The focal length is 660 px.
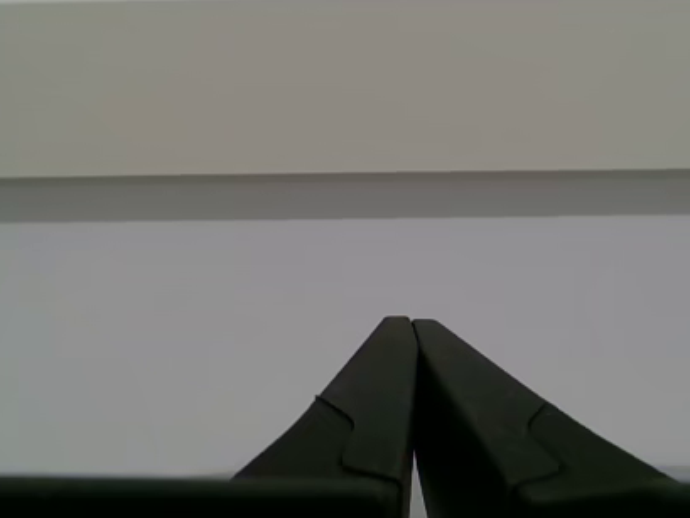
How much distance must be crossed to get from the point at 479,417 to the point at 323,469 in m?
0.02

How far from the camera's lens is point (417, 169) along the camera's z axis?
0.46 m

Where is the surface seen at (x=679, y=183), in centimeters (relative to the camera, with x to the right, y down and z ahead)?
(25.3, -5.7, 48.5)

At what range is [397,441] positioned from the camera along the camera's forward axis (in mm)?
65

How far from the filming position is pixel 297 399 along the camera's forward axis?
551mm

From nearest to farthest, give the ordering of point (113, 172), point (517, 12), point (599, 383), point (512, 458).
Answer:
1. point (512, 458)
2. point (517, 12)
3. point (113, 172)
4. point (599, 383)

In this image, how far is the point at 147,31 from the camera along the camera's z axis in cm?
42.6

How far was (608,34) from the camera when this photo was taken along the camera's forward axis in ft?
1.36

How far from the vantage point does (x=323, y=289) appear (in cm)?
52.3

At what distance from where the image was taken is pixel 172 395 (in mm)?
556

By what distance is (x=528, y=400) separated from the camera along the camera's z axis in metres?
0.07

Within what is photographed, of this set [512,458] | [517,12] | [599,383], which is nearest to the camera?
[512,458]

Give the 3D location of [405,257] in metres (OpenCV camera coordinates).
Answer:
(0.047, -0.002, 0.512)

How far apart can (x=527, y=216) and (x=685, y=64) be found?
151 mm

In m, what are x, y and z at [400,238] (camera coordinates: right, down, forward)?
(0.043, -0.016, 0.508)

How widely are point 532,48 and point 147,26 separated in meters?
0.26

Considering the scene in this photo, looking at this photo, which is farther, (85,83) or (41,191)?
(41,191)

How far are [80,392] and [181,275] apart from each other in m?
0.14

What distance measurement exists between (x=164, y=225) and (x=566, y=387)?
35.1cm

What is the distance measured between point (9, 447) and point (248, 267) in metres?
0.28

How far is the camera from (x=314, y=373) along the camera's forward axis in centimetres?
54.4

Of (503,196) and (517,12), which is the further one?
(503,196)
